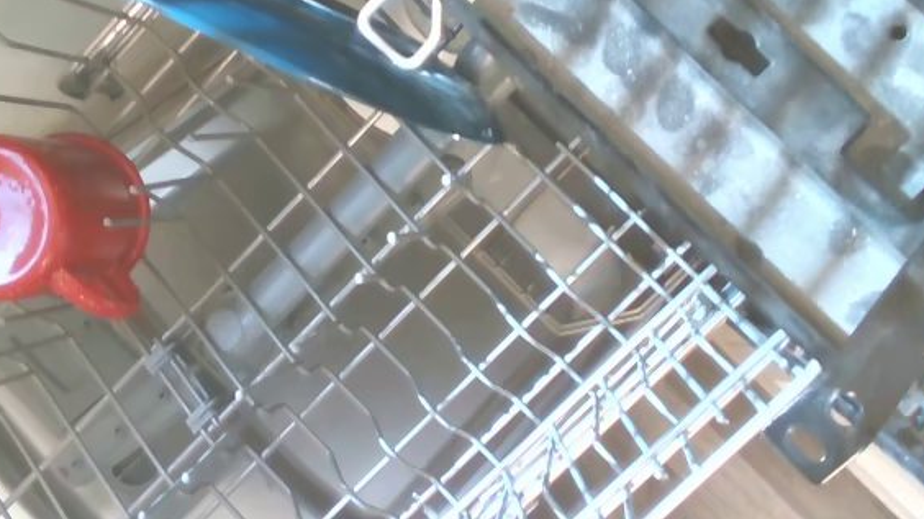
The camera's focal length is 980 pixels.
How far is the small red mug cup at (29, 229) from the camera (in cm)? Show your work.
Actual size: about 8.0 cm
Endpoints: (21, 299), (41, 140)
Size in pixels = sqrt((41 - 21)^2 + (299 - 140)^2) = 160 px
Distance from the camera = focal length * actual size / size in pixels = 980 * 8.0 / 160 = 49.0 cm
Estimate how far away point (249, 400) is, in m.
0.571
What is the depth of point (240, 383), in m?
0.571
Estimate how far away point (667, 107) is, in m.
0.317
